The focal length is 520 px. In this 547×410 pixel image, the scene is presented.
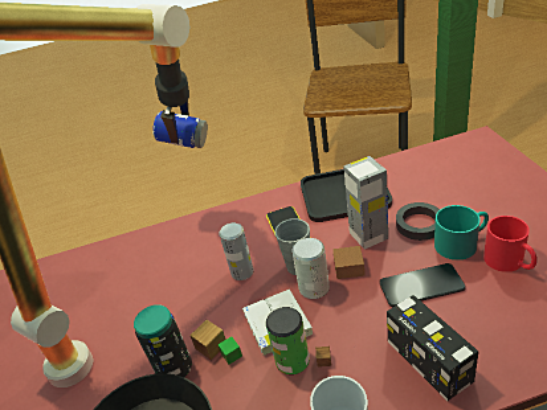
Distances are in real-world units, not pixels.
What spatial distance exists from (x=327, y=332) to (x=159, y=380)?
33.3 centimetres

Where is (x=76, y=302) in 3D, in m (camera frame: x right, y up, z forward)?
(-0.457, -0.225, 1.210)

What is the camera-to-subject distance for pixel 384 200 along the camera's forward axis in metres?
1.140

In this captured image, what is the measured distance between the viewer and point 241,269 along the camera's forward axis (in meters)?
1.156

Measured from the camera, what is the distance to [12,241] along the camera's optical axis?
2.814ft

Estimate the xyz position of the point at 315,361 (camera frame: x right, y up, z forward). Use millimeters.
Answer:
(80, -296, 992)

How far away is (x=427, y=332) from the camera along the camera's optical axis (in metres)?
0.899

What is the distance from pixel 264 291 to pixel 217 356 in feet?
0.593

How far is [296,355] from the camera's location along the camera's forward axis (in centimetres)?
93.9

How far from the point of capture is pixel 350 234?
4.086 feet

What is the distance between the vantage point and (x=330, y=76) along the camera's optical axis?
2.372 m

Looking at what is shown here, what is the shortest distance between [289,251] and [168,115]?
14.90 inches

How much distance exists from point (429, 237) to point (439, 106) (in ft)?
3.903

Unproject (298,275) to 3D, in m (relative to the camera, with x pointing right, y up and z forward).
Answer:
(0.051, -0.146, 1.080)

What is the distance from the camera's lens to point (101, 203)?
2.679 meters

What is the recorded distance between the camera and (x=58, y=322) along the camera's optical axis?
0.961m
